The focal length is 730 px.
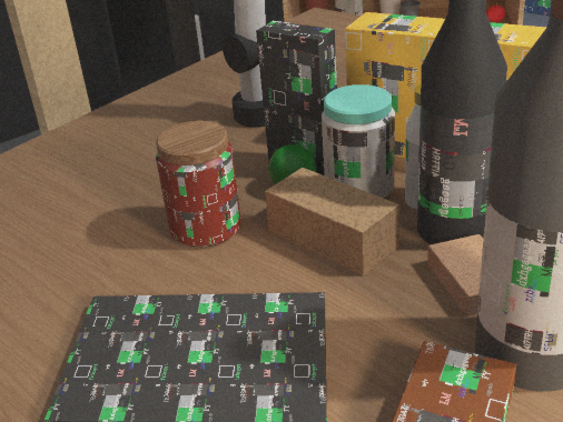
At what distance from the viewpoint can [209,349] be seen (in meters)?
0.645

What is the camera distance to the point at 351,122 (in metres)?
0.785

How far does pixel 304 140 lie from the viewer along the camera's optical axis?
87.7 cm

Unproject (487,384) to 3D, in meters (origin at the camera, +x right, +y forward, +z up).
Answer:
(0.156, 0.576, -0.132)

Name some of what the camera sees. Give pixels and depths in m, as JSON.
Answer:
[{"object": "book", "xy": [197, 367], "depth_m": 0.628}, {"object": "box", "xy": [454, 410], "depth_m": 0.558}]

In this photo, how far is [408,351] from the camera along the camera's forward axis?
649 millimetres

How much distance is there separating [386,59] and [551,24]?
39.1cm

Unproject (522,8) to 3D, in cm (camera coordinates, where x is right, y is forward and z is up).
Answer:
(74.5, 230.9, 63.1)

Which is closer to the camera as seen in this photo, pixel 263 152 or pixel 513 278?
pixel 513 278

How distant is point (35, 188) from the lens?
0.931 meters

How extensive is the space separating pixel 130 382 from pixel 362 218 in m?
0.272

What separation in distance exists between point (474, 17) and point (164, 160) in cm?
32.8

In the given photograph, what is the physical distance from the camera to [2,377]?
2.136 feet

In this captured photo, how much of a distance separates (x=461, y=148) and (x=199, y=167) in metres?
0.255

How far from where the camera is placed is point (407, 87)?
86.8cm

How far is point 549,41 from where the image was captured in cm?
48.0
